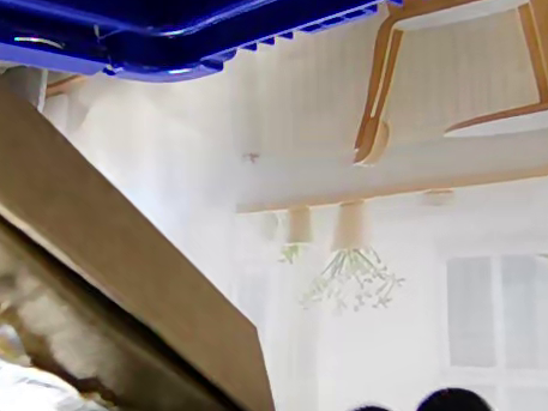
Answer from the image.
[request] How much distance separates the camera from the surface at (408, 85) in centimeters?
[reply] about 68.7 centimetres
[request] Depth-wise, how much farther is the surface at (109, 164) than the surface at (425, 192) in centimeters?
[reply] about 12.1 centimetres
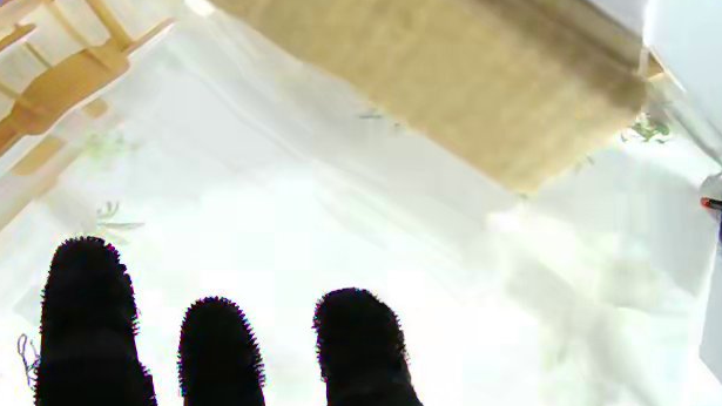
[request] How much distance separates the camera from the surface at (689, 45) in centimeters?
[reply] about 188.4 centimetres
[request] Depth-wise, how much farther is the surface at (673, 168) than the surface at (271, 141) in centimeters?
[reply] about 43.1 centimetres
